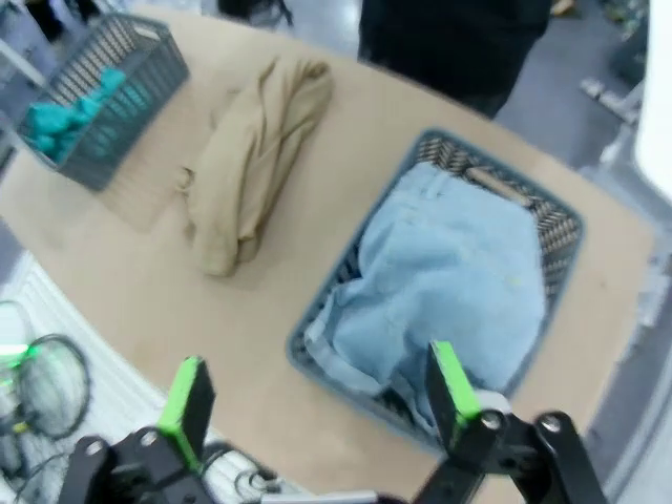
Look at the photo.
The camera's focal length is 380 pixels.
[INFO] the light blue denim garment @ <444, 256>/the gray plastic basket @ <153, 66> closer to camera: The light blue denim garment.
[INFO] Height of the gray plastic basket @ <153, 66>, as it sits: 4.7 inches.
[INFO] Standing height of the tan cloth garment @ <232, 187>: 2.6 inches.
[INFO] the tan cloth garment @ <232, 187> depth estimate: 18.6 inches.
